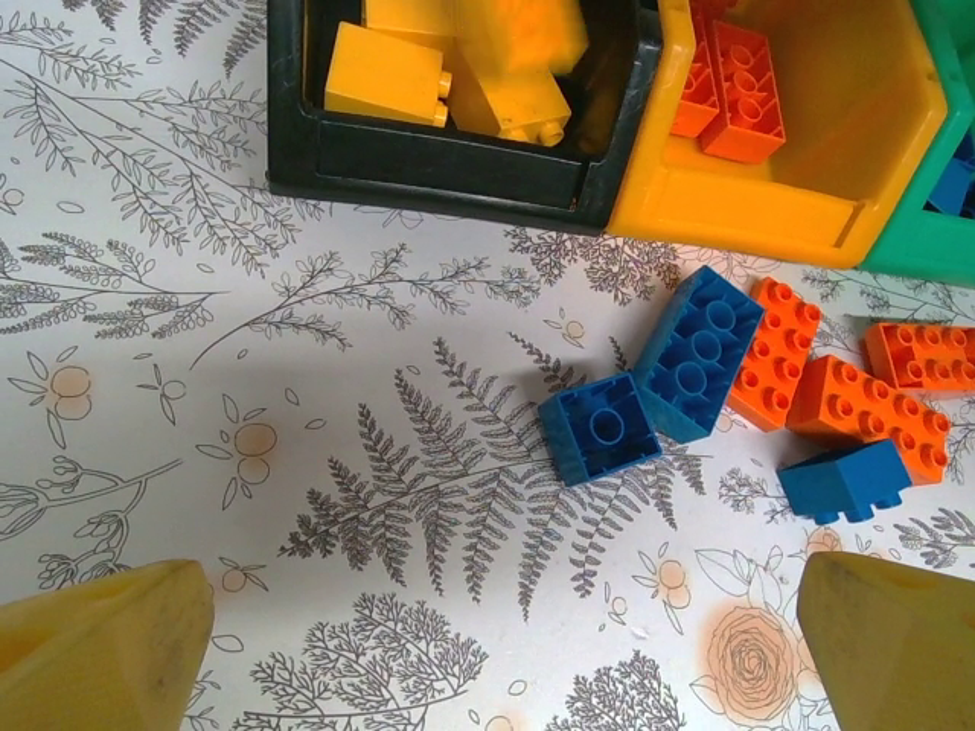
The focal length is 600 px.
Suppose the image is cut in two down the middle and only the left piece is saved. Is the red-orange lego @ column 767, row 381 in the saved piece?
No
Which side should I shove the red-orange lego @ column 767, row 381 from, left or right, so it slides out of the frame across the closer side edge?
Left
